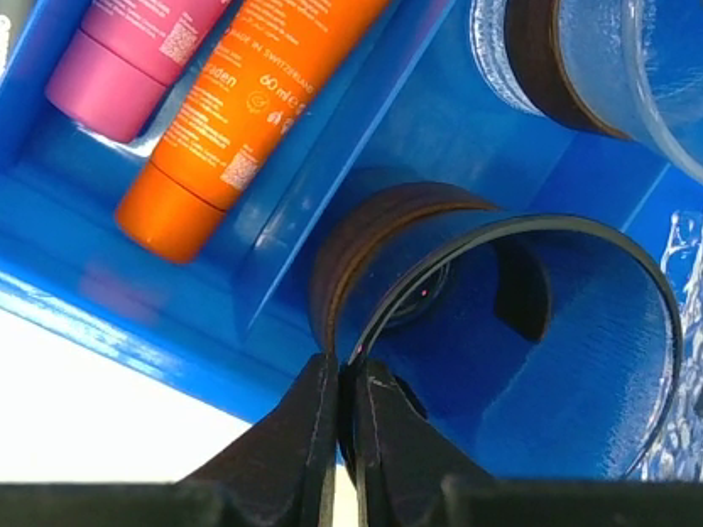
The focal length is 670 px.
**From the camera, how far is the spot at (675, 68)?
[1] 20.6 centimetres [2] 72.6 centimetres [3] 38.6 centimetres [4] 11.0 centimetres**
[1] 20.6 centimetres

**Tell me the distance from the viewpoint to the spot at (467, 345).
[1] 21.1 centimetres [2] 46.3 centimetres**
[1] 21.1 centimetres

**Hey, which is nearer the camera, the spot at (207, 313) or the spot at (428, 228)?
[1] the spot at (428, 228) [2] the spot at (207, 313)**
[1] the spot at (428, 228)

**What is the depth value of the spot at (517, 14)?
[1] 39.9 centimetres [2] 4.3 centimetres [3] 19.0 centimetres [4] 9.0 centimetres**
[3] 19.0 centimetres

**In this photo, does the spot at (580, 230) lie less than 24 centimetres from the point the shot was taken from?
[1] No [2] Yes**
[2] Yes

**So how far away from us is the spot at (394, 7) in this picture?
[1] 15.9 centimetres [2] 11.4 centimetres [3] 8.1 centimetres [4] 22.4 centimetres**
[4] 22.4 centimetres

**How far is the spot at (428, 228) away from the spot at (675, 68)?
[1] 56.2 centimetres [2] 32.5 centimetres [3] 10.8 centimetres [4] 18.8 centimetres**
[3] 10.8 centimetres

